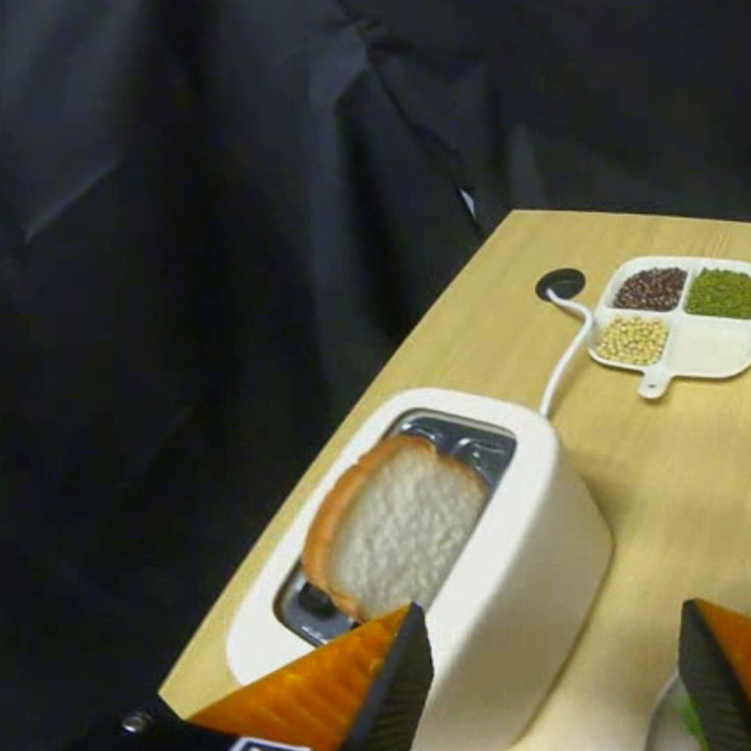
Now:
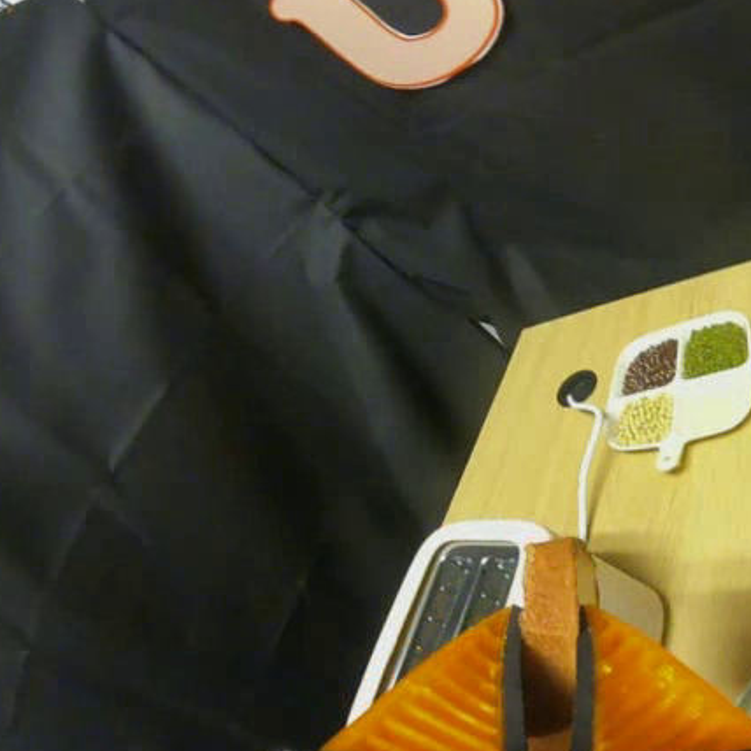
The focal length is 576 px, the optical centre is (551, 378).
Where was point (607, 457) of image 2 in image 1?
[581, 364]
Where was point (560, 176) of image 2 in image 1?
[618, 77]
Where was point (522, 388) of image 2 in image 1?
[497, 267]
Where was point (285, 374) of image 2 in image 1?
[241, 192]
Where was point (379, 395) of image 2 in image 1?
[329, 239]
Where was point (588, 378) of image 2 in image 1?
[575, 278]
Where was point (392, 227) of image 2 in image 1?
[414, 71]
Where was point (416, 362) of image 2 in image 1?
[381, 209]
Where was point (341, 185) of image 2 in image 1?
[381, 16]
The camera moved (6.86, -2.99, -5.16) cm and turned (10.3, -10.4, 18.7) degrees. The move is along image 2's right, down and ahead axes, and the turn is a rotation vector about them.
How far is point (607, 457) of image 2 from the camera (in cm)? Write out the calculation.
Match in image 1: (581, 364)
Lens distortion: too large to triangulate
Estimated depth ≈ 56.0 cm
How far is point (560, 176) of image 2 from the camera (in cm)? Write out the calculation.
Match in image 1: (618, 77)
Lens distortion: too large to triangulate
Estimated depth ≈ 77.7 cm
